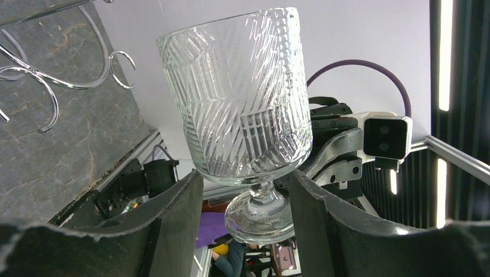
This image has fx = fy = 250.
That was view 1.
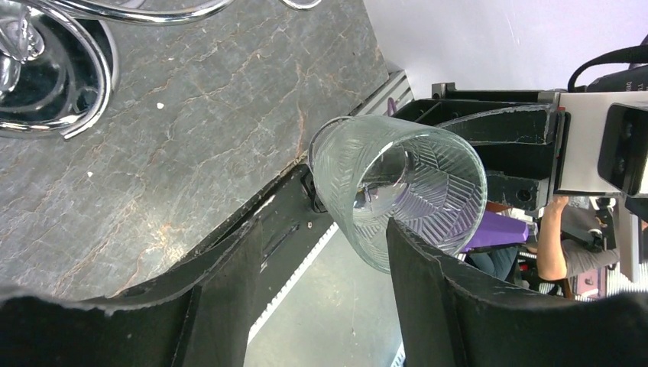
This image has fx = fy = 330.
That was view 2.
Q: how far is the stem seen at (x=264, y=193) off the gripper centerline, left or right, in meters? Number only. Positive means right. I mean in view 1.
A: +0.012
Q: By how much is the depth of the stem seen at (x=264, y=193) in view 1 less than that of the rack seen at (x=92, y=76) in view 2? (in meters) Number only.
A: 0.140
